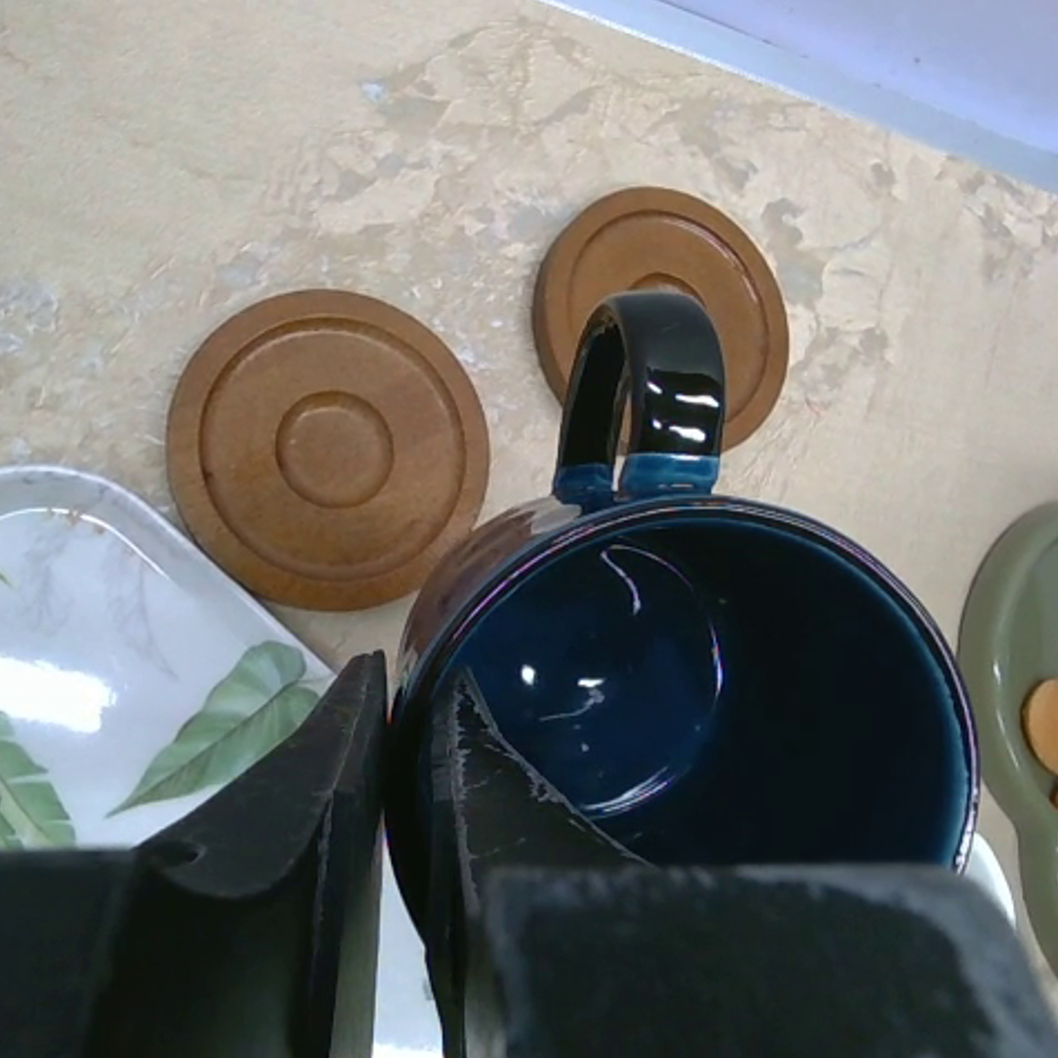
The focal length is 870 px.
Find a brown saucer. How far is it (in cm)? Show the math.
Position in the image: (327, 436)
Edge pixels: (221, 565), (429, 331)
Span in the image = √((429 - 221)² + (565 - 331)²) = 313 px
Real span ≈ 10.8 cm
Distance from the camera = focal length × real span / span in the image = 870 × 10.8 / 313 = 30.0 cm
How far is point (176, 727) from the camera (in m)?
0.272
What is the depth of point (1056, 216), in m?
0.430
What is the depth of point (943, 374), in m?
0.395
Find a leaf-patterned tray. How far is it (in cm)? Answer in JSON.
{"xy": [32, 672], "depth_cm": 26.1}
